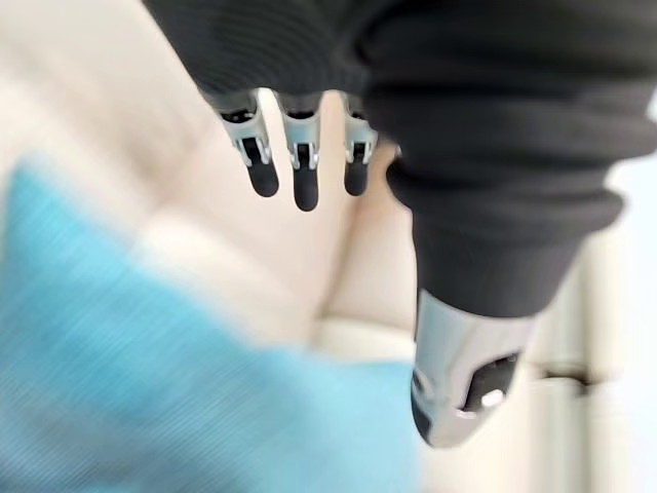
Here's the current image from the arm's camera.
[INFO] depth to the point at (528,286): 6.4 centimetres.
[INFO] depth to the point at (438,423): 10.1 centimetres.
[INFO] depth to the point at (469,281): 6.7 centimetres.
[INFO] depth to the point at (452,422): 9.8 centimetres.
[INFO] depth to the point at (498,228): 5.6 centimetres.
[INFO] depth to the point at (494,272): 6.4 centimetres.
